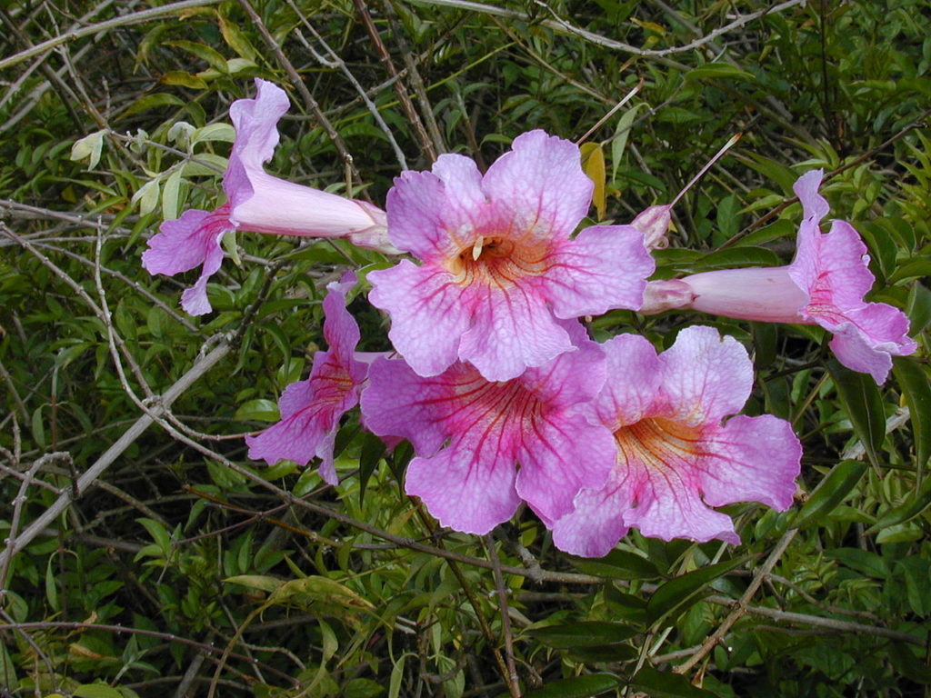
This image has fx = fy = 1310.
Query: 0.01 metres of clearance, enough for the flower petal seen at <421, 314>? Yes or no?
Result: No.
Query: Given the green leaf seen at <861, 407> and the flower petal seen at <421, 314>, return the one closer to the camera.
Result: The flower petal.
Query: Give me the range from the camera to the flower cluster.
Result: 0.291 metres.
